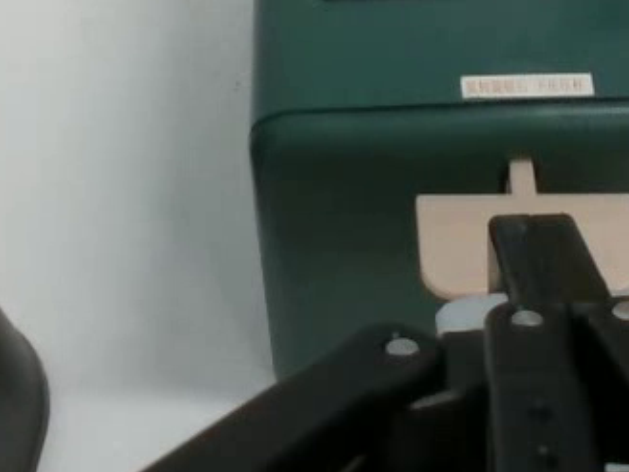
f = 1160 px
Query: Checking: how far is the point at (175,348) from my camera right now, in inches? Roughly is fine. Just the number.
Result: 16
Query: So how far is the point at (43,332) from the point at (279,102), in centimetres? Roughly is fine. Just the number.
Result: 19
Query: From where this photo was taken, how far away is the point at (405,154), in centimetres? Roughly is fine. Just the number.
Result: 27
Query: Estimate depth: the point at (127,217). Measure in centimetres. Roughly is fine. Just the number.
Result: 45
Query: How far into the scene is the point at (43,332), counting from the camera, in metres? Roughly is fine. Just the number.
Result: 0.42
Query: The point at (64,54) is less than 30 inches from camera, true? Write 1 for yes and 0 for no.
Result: 1
